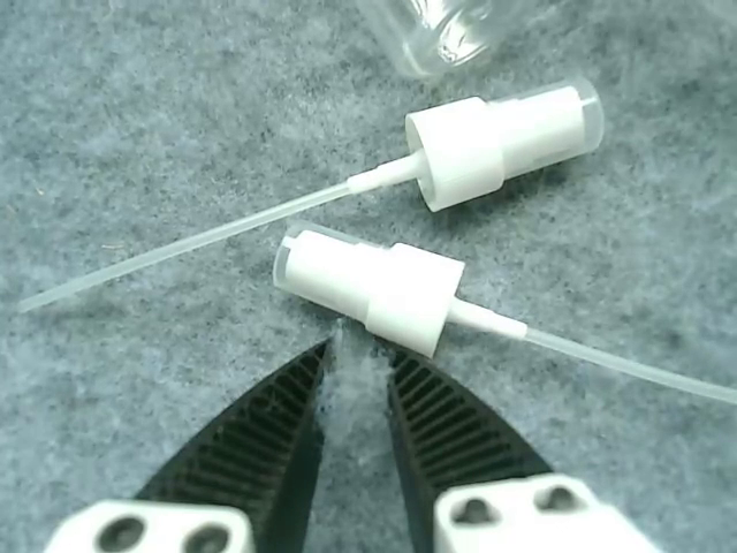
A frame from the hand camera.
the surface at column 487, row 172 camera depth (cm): 11.5
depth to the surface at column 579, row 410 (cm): 12.4
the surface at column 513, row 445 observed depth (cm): 9.4
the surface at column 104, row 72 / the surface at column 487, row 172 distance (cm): 10.5
